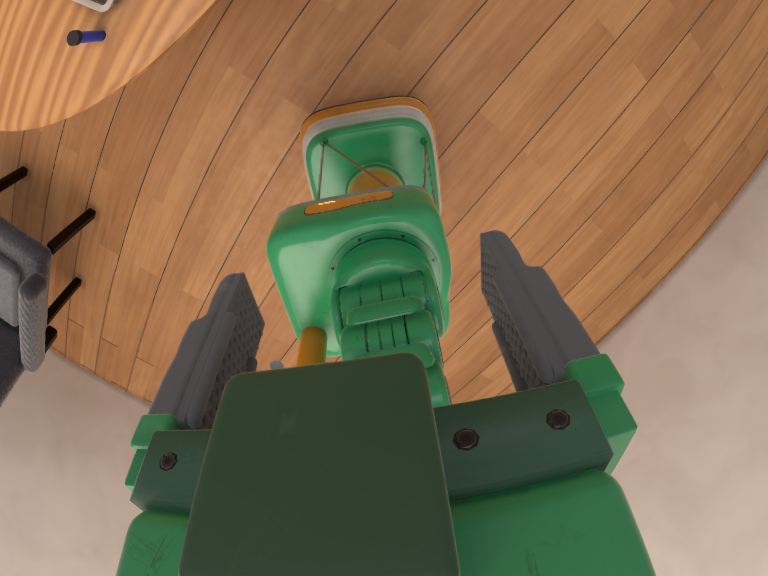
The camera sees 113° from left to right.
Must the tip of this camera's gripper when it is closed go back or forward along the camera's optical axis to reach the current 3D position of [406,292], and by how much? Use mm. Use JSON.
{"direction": "forward", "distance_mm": 382}

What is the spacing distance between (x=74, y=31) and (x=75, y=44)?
23 millimetres

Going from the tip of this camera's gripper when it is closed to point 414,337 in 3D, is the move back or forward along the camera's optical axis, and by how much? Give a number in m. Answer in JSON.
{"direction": "forward", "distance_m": 0.320}

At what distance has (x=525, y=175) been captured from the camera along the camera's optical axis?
4.786 feet

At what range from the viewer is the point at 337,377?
5.4cm

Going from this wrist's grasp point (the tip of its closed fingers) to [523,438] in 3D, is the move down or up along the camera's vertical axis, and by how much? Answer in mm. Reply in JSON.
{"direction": "down", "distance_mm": 30}

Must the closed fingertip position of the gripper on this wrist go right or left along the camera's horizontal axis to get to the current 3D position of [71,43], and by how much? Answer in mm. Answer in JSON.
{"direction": "left", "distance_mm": 504}

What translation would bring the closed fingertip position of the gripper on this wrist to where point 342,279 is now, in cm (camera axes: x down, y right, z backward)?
(-1.0, -5.4, -42.0)

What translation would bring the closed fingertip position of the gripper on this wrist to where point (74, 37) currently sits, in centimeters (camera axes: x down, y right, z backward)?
(-40.5, -49.6, -24.1)

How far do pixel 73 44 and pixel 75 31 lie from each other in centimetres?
2.3

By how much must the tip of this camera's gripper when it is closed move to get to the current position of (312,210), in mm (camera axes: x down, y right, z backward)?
(-131, -116, -500)

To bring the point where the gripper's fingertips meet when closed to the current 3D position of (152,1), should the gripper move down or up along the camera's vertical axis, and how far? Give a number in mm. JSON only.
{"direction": "up", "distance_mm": 488}

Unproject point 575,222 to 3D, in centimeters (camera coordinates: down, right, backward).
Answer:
(-29.3, 85.6, -158.9)

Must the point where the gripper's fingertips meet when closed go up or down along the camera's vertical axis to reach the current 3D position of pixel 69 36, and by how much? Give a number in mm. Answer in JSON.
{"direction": "up", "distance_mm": 409}

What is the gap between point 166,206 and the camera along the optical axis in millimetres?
1430

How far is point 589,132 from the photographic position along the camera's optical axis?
1.354 m

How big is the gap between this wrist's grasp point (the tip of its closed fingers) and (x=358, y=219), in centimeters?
46.0

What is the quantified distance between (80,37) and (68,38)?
0.079 feet

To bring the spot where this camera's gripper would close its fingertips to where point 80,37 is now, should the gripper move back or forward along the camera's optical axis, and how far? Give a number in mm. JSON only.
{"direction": "forward", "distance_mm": 248}

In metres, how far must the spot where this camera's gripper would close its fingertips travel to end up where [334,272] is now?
0.493
